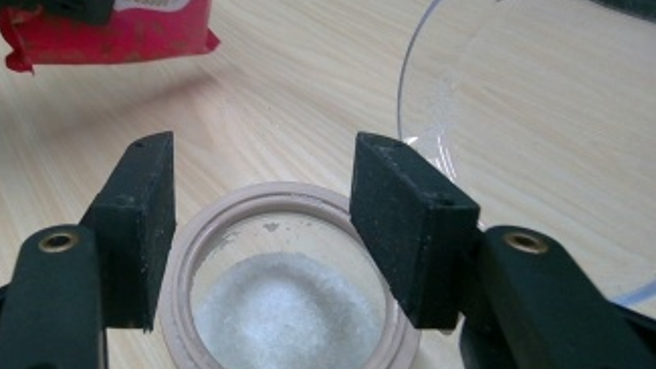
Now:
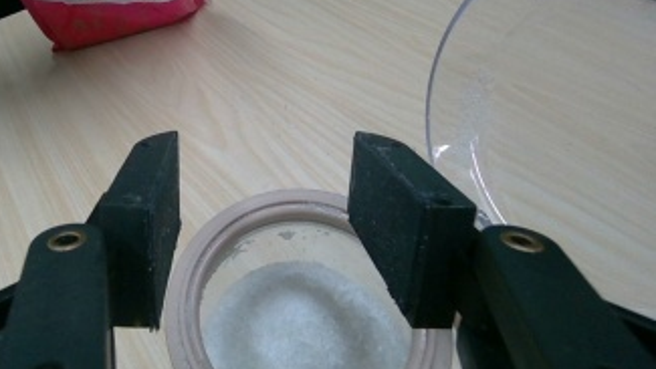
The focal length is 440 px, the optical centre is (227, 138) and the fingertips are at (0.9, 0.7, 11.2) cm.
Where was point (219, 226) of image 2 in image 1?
[205, 219]
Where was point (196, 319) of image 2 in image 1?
[187, 303]
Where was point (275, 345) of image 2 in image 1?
[261, 328]
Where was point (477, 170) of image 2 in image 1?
[444, 164]
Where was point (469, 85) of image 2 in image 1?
[435, 84]
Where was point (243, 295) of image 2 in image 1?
[230, 284]
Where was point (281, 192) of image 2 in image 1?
[264, 185]
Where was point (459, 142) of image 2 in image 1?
[427, 137]
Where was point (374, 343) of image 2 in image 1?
[353, 326]
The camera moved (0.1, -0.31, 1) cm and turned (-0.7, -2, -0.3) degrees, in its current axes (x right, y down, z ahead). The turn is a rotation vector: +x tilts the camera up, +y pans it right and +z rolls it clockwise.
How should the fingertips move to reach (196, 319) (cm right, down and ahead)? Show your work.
In image 1: (187, 303)
Lens distortion: small
Corrected for the turn = (187, 303) rotated by (0.7, 2, 0.3) degrees = (202, 296)
Disparity in y = 296 - 319 = -23 px
Pixels from centre = 296 - 138 = 158 px
Depth = (focal length * move down - pixels from centre * move ahead) / disparity = (440 * (-0.31) - 158 * 1) / (-23) = (-136.4 - 158) / (-23) = -294.4 / (-23) = 12.8 cm
Right of the camera = (x - centre x) * depth / focal length = (196 - 227) * 12.8 / 440 = -0.9 cm
Down from the camera = (y - centre y) * depth / focal length = (319 - 138) * 12.8 / 440 = 5.3 cm
Offset = (right, down, depth) - fingertips = (-0.9, 5.3, 12.8) - (0.9, 0.7, 11.2) = (-1.8, 4.6, 1.6) cm
Would closing now pinch that exact spot? no
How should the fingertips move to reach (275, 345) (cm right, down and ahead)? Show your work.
In image 1: (261, 328)
Lens distortion: small
Corrected for the turn = (261, 328) rotated by (0.7, 2, 0.3) degrees = (275, 322)
Disparity in y = 322 - 345 = -23 px
Pixels from centre = 322 - 138 = 184 px
Depth = (focal length * move down - pixels from centre * move ahead) / disparity = (440 * (-0.31) - 184 * 1) / (-23) = (-136.4 - 184) / (-23) = -320.4 / (-23) = 13.9 cm
Right of the camera = (x - centre x) * depth / focal length = (275 - 227) * 13.9 / 440 = 1.5 cm
Down from the camera = (y - centre y) * depth / focal length = (345 - 138) * 13.9 / 440 = 6.5 cm
Offset = (right, down, depth) - fingertips = (1.5, 6.5, 13.9) - (0.9, 0.7, 11.2) = (0.6, 5.8, 2.7) cm
Would closing now pinch that exact spot? no
